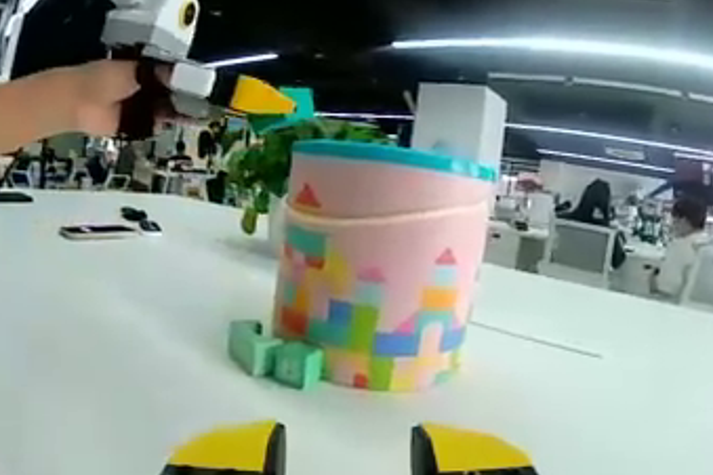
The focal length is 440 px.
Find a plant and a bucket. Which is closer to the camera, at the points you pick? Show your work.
Plant: pixel (261, 167), depth: about 83.6 cm
Bucket: pixel (383, 219), depth: about 34.2 cm
Comparison: 34.2 < 83.6
Closer to the camera: bucket
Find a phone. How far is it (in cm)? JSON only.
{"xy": [70, 230], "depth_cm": 79.6}
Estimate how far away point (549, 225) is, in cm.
252.0
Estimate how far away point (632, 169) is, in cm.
474.9
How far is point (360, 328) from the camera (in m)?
0.354
